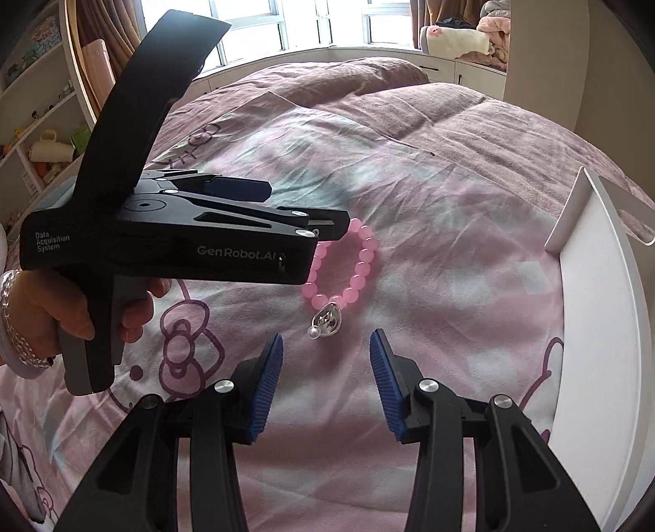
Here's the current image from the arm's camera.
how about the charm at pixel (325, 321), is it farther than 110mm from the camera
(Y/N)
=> Y
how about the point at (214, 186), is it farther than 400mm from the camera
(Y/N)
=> N
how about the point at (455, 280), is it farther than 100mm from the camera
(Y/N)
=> Y
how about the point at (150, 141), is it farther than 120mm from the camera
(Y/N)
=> N
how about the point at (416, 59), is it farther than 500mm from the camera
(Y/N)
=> Y
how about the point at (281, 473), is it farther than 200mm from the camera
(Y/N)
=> N
